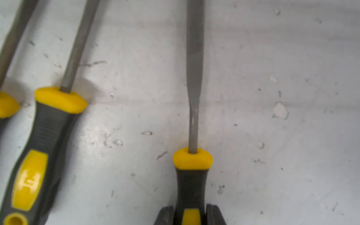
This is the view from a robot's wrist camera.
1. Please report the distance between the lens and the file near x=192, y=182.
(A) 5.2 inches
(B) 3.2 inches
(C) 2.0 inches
B
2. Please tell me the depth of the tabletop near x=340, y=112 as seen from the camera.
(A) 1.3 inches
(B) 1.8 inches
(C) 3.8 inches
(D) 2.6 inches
C
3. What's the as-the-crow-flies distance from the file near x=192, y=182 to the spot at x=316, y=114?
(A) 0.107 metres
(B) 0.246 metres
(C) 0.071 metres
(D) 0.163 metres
C
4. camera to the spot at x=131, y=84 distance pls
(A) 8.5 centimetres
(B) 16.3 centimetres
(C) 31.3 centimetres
A
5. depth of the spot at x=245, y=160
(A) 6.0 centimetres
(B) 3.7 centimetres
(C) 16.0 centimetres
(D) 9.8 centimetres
D
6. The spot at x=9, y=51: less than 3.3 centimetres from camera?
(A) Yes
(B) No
B
